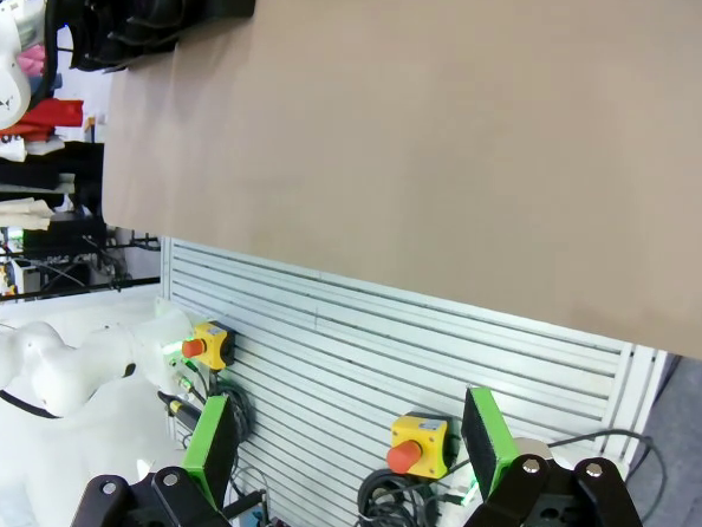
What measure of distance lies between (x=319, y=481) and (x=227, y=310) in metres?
0.400

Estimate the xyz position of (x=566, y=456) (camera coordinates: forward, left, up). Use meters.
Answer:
(0.473, -0.284, -0.250)

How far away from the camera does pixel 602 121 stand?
32.3 centimetres

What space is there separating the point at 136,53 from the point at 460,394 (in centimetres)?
80.2

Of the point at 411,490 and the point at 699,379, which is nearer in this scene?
the point at 411,490

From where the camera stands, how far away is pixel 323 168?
513mm

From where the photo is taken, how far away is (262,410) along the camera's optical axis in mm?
838

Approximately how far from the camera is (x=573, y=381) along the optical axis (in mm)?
478

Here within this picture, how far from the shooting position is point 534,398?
0.509 m

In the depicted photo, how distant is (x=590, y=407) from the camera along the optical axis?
1.523 ft

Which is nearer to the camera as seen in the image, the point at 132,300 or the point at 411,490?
the point at 411,490

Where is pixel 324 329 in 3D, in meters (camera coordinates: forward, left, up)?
(0.717, 0.045, -0.110)

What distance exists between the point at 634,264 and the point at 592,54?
0.634 feet

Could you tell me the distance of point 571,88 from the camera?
1.102 feet

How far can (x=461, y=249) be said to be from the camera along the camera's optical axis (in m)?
0.418

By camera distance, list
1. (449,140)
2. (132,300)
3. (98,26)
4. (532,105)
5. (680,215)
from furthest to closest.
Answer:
(132,300) → (98,26) → (449,140) → (532,105) → (680,215)

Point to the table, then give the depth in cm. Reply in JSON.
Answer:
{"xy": [437, 153], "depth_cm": 42.3}

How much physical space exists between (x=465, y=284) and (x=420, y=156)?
139 mm
